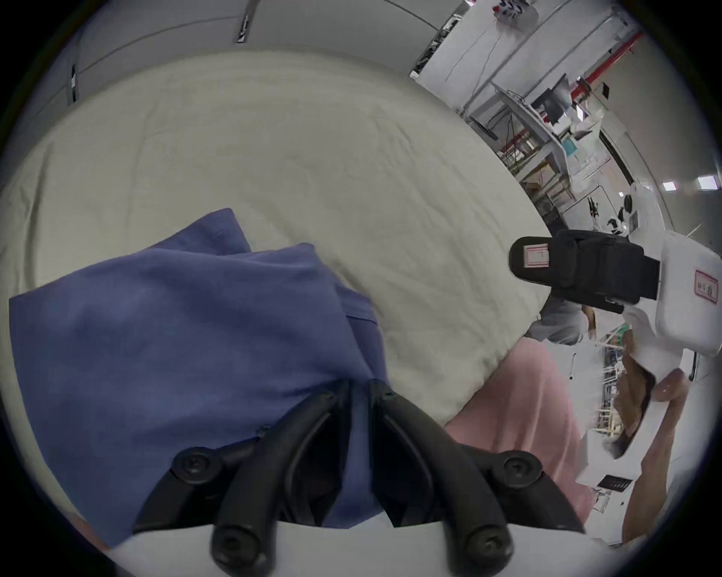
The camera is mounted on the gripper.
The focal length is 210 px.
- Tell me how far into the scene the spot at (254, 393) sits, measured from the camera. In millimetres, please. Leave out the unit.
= 92
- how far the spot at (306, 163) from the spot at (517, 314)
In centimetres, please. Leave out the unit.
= 29.7
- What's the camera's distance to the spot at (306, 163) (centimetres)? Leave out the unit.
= 16.7
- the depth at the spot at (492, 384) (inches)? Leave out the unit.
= 7.0
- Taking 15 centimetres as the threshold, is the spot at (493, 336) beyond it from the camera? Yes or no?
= yes
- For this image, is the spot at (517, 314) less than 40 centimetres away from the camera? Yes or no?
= yes
